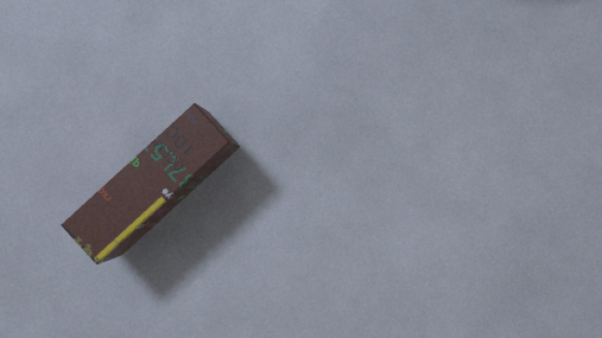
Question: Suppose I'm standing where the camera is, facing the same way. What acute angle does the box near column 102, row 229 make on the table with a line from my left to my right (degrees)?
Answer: 43 deg

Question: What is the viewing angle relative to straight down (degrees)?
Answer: 2 deg

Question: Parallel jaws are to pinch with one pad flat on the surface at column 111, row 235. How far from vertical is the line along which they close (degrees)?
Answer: 0 deg

